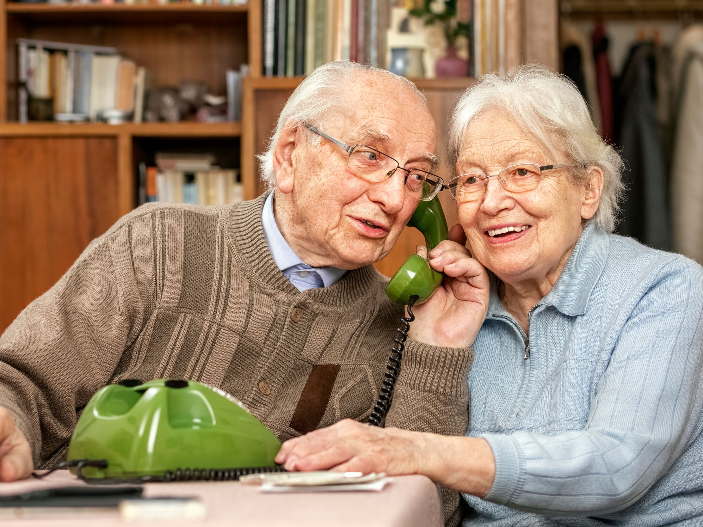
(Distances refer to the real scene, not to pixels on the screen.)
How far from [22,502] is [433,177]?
1165 mm

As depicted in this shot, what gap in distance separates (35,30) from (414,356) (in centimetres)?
287

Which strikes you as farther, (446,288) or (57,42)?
(57,42)

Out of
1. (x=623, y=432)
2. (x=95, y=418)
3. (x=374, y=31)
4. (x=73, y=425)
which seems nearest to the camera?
(x=95, y=418)

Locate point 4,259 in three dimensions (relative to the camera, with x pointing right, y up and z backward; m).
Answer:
(-1.42, 0.02, -3.18)

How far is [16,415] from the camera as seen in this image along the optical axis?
122 centimetres

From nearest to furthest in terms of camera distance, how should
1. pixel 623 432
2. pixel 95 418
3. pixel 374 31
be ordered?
pixel 95 418 → pixel 623 432 → pixel 374 31

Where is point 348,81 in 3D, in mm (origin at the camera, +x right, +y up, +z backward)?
(-8, 389, -1680)

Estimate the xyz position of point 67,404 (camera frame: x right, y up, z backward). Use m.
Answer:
(-0.53, -0.26, -1.45)

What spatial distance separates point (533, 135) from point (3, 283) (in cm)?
243

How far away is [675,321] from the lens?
4.47ft

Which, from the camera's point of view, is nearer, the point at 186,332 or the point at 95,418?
the point at 95,418

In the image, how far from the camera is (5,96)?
131 inches

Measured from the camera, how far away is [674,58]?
382 centimetres

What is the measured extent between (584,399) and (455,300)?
357mm

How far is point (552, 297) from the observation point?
5.13 feet

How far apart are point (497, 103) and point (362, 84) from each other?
0.94 feet

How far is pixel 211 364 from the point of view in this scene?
1598 mm

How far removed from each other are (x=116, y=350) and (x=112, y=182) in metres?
1.84

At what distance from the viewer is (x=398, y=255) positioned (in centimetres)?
305

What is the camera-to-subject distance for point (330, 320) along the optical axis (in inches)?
66.3

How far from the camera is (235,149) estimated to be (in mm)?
3717

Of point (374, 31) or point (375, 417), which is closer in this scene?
point (375, 417)
